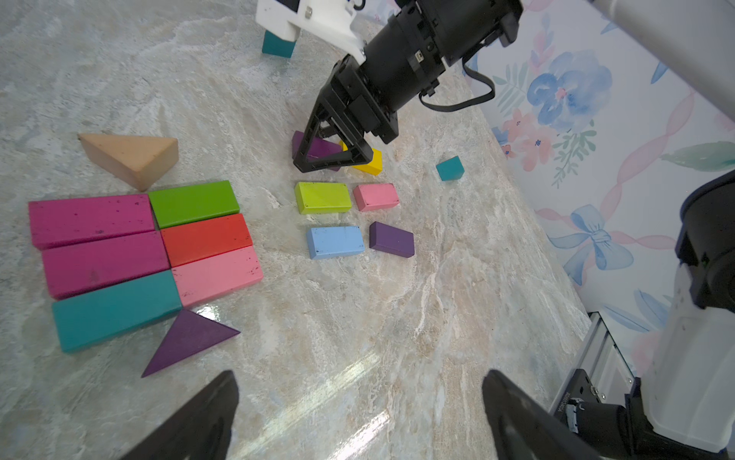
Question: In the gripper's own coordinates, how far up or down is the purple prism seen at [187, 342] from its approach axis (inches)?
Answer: down: 1.8 inches

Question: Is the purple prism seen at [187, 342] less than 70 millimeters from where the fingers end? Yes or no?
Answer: no

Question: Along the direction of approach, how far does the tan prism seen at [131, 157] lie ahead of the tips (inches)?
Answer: roughly 5.1 inches

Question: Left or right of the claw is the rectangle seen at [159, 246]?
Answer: left

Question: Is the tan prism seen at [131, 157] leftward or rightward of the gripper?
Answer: left

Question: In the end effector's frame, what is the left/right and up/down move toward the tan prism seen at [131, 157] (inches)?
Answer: left: 6.6 inches / up: 2.0 inches

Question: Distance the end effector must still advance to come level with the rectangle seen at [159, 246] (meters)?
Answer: roughly 0.103 meters

